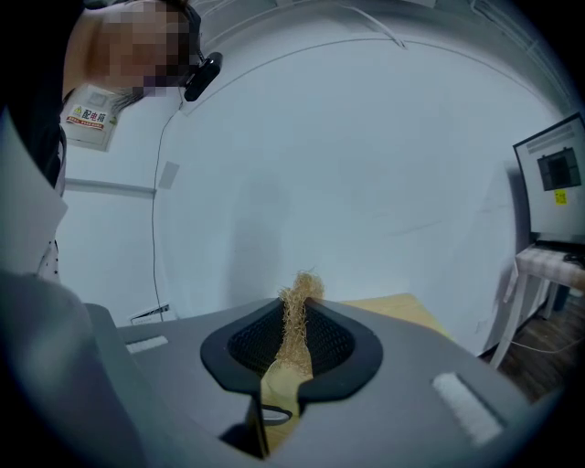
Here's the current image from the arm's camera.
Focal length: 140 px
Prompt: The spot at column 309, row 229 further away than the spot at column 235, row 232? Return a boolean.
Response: False

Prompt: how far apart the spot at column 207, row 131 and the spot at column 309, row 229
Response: 34.1 inches

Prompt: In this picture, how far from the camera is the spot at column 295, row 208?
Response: 20.5 inches

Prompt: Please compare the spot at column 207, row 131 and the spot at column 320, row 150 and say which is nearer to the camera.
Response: The spot at column 320, row 150

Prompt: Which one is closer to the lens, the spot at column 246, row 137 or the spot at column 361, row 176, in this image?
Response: The spot at column 361, row 176

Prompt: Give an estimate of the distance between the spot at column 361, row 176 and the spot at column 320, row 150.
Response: 7.3 inches

